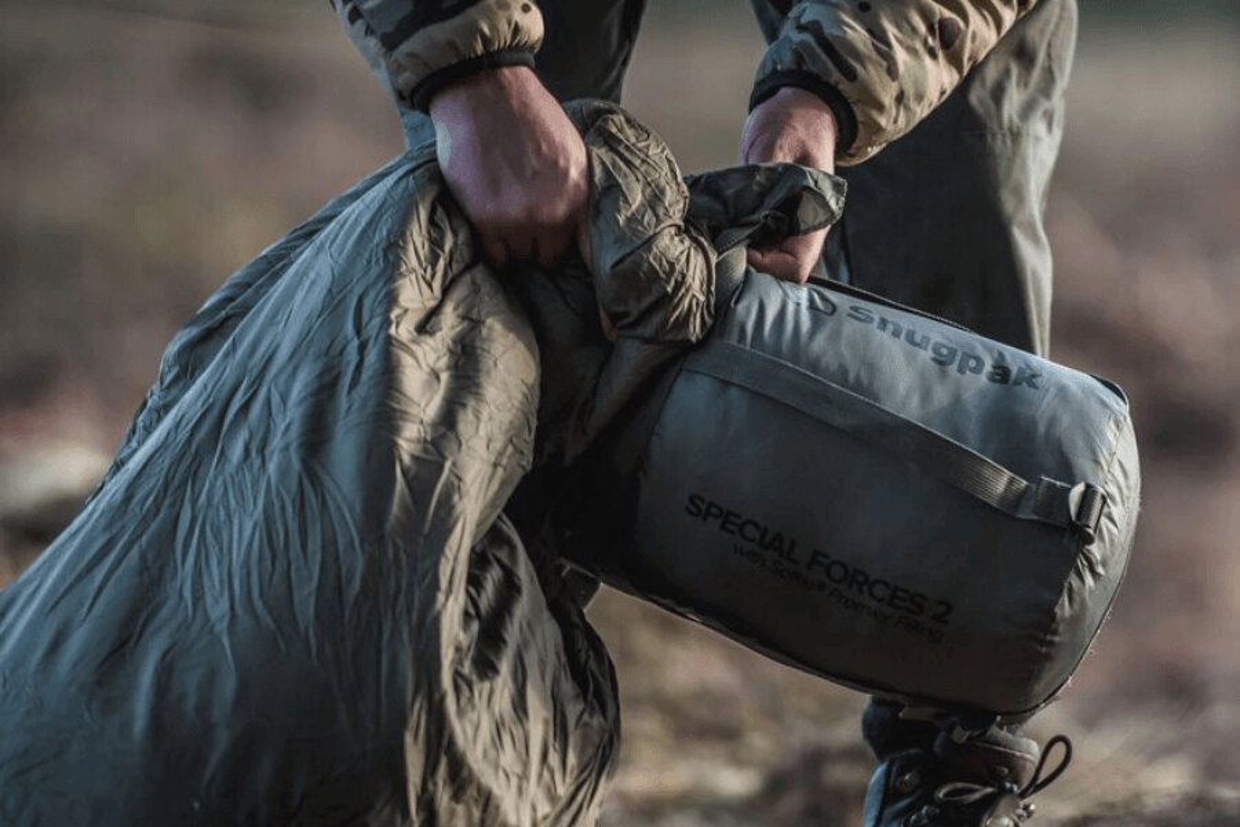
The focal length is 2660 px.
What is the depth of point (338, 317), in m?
1.393
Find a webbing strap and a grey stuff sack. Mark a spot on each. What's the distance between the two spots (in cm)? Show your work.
Webbing strap: at (890, 433), depth ≈ 144.4 cm
Grey stuff sack: at (868, 496), depth ≈ 143.9 cm
Gap across the image ≈ 3.6 cm
Depth gap = 144.4 - 143.9 = 0.5 cm
Distance = √(gap across the image² + depth gap²) = √(3.6² + 0.5²) = 3.6 cm
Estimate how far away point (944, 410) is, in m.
1.463
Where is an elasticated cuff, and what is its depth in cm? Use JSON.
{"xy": [466, 70], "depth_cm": 148.8}
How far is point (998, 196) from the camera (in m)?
1.854
